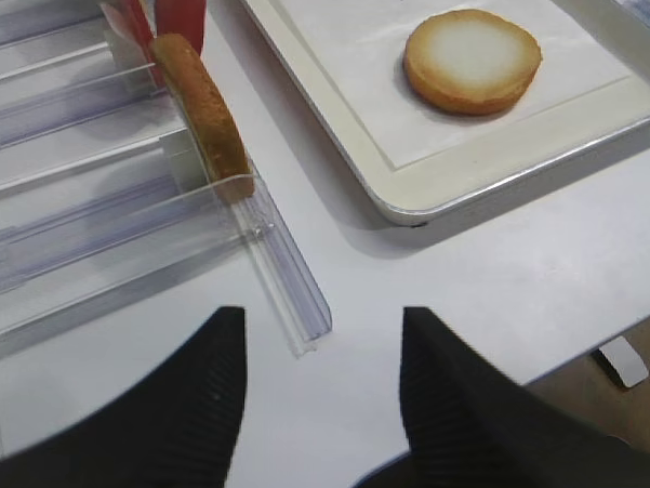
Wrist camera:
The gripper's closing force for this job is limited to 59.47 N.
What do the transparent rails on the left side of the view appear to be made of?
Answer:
Clear plastic
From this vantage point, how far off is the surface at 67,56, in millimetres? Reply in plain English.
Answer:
In camera coordinates, the surface at 67,56 has a depth of 411 mm.
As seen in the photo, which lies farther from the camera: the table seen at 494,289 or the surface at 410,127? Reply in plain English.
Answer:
Of the table seen at 494,289 and the surface at 410,127, the camera is farther from the surface at 410,127.
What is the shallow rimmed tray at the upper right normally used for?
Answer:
Baking or holding food
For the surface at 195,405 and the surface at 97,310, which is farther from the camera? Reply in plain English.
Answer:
Seen from the camera, of the surface at 195,405 and the surface at 97,310 the further one is the surface at 97,310.
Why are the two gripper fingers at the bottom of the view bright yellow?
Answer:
They are black, not yellow.
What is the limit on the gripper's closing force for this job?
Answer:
The gripper's closing force is limited to 59.47 N.
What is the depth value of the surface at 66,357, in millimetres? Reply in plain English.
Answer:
The surface at 66,357 is at a depth of 291 mm.
